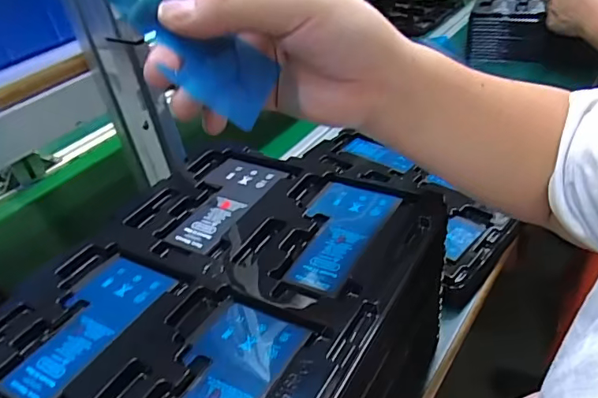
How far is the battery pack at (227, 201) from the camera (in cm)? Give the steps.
Edges: (175, 246), (258, 165)
Physical size: about 8.7 cm
Size in the image = sqrt((258 - 175)^2 + (246 - 165)^2) = 116 px
Focal length: about 500 px
Distance from the camera = focal length * physical size / size in the image = 500 * 8.7 / 116 = 37.5 cm
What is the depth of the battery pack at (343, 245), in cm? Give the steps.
Edges: (367, 188), (297, 285)
Physical size: about 8.0 cm
Size in the image = sqrt((367 - 297)^2 + (285 - 188)^2) = 120 px
Distance from the camera = focal length * physical size / size in the image = 500 * 8.0 / 120 = 33.3 cm
